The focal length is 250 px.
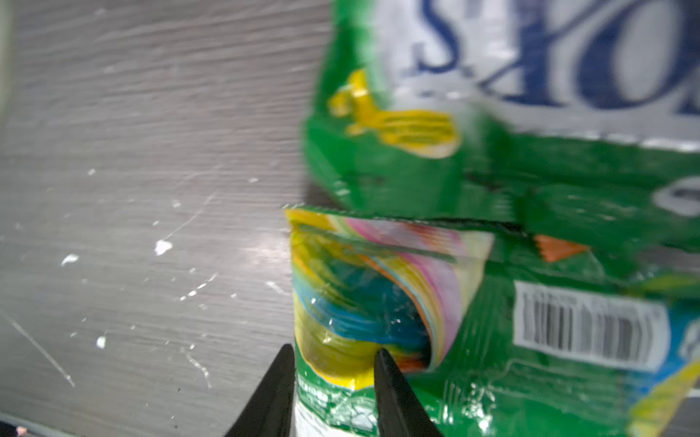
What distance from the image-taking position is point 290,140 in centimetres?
9.8

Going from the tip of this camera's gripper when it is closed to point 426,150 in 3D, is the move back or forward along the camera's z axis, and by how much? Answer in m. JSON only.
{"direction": "back", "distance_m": 0.029}

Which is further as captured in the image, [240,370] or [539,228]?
[240,370]

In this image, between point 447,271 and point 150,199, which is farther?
point 150,199

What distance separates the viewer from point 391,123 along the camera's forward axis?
0.07 metres

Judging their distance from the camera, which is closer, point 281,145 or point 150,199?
point 281,145

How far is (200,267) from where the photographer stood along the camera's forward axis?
0.13m

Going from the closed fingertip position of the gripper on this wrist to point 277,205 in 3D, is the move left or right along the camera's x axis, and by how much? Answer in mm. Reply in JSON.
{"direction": "left", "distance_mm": 25}

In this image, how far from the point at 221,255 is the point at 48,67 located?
0.11 meters

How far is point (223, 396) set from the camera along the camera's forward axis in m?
0.16

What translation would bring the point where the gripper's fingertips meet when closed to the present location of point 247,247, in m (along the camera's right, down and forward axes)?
(-0.042, -0.038, 0.025)

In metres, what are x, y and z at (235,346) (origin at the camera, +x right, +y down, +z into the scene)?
(-0.058, 0.069, 0.143)

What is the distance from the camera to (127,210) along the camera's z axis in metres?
0.13

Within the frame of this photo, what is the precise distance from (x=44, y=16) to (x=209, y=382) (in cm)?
19.3

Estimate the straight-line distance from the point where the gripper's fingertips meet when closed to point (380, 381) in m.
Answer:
0.02

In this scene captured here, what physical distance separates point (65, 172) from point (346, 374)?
0.17 m

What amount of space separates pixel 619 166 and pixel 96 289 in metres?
0.24

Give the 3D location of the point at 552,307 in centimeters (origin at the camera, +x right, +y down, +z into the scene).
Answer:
(6.6, 2.5, 7.5)

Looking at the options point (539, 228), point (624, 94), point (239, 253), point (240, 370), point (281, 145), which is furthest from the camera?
point (240, 370)

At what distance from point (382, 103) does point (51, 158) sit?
174 millimetres

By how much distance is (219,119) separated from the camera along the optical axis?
10.2 cm

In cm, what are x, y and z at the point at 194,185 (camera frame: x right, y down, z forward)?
(-6.6, -1.5, 11.5)

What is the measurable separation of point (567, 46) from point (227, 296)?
15.0cm

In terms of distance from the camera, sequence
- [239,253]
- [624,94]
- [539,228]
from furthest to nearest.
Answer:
[239,253] → [539,228] → [624,94]

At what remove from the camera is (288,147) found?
3.91 inches

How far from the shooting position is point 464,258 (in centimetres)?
8.1

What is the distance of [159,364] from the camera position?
0.16m
